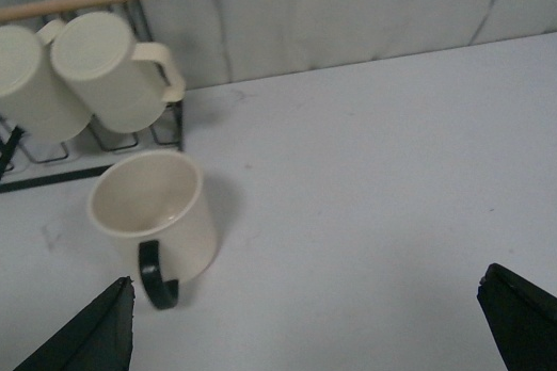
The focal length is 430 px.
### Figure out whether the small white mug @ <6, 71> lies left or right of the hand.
Looks like left.

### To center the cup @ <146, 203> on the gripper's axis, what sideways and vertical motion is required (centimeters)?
The in-plane displacement from the gripper axis to the cup @ <146, 203> amounts to 11.5 cm to the left and 15.3 cm down.

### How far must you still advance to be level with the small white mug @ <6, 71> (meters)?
0.289 m forward.

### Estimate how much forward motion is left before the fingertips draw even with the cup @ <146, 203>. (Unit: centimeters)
I'd say 27.3 cm.

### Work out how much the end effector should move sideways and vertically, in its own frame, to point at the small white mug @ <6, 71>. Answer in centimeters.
Move 22.5 cm to the left and 2.9 cm down.

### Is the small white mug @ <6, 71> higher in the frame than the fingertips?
Yes.

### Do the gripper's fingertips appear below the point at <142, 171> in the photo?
Yes.

